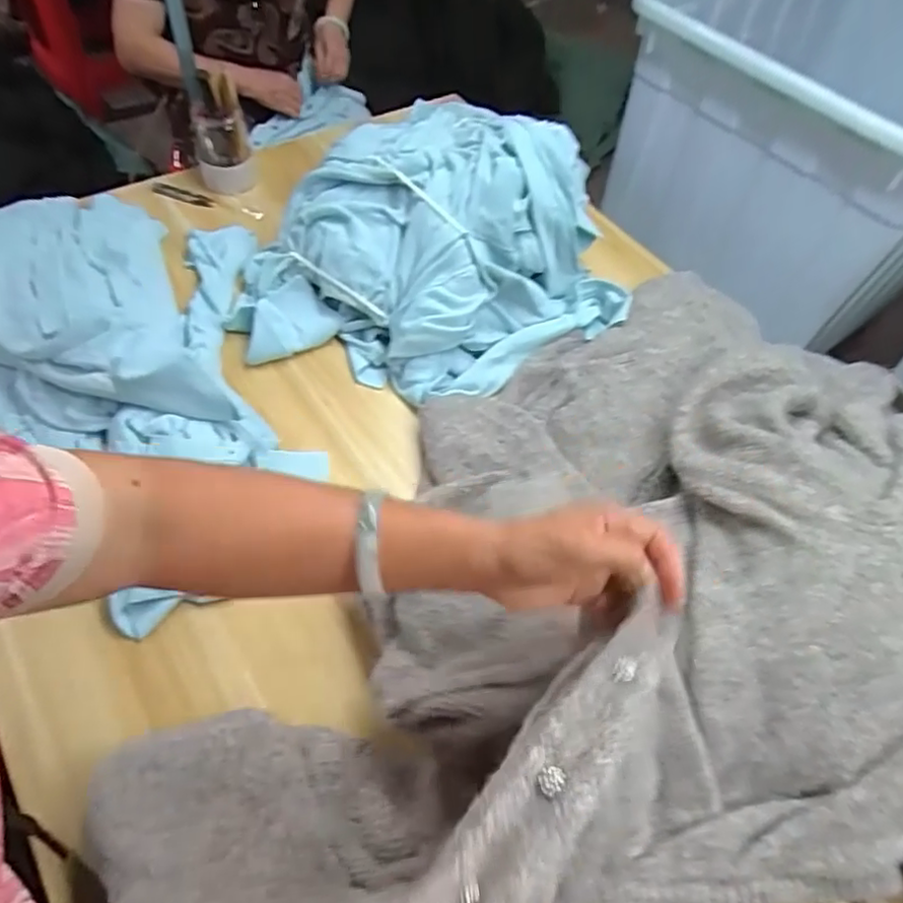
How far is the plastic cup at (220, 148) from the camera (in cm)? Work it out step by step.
Opposite edges: (202, 110), (223, 195)
Actual size ≈ 13.3 cm
Size in the image = √((223 - 202)² + (195 - 110)²) = 88 px
Focal length ≈ 620 px
Distance from the camera = focal length · actual size / size in the image = 620 · 13.3 / 88 = 93.7 cm
